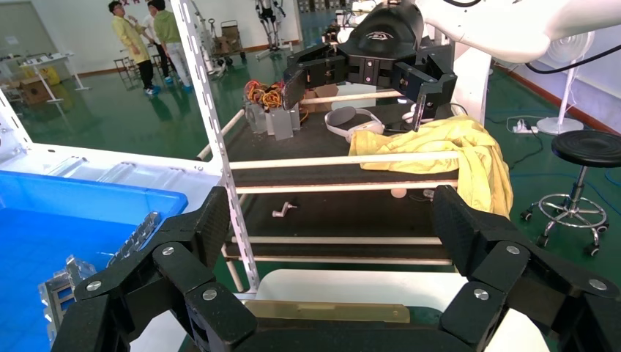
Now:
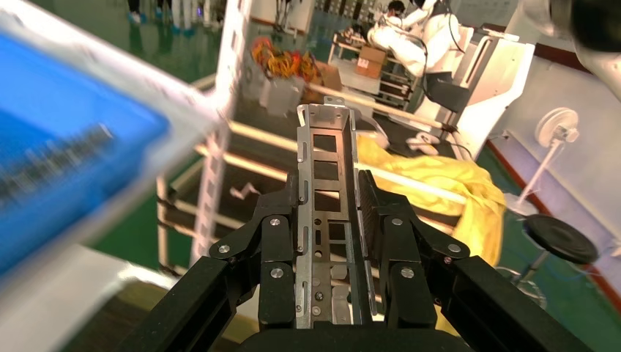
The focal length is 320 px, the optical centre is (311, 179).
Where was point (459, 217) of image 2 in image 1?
[458, 170]
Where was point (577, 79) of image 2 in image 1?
out of view
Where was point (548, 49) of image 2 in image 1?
out of view
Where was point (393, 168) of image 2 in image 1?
[389, 148]
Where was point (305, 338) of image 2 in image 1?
on the gripper
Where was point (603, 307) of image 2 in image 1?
out of view
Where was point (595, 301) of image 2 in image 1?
out of view
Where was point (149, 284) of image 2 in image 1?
hidden
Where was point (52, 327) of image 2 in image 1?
out of view
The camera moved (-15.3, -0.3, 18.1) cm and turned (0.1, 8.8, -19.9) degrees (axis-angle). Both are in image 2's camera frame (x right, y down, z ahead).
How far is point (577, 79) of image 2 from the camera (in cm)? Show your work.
Match in image 1: out of view, so can't triangulate
Estimated depth: about 314.3 cm
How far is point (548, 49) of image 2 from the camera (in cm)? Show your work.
Match in image 1: out of view, so can't triangulate
Estimated depth: about 350.7 cm
